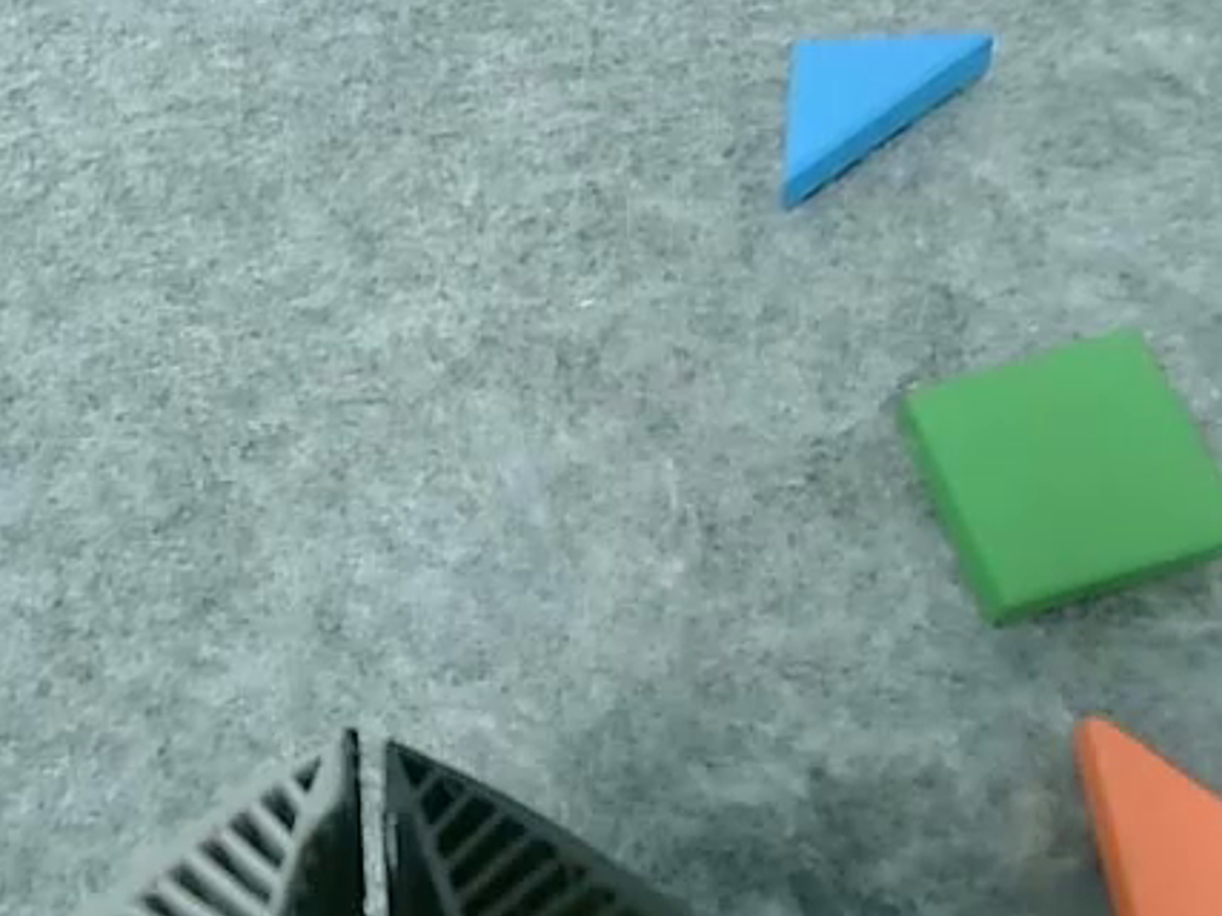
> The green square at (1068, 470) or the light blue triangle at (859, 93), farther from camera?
light blue triangle
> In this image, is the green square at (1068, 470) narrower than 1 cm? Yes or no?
no
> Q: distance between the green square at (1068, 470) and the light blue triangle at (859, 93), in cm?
8.4
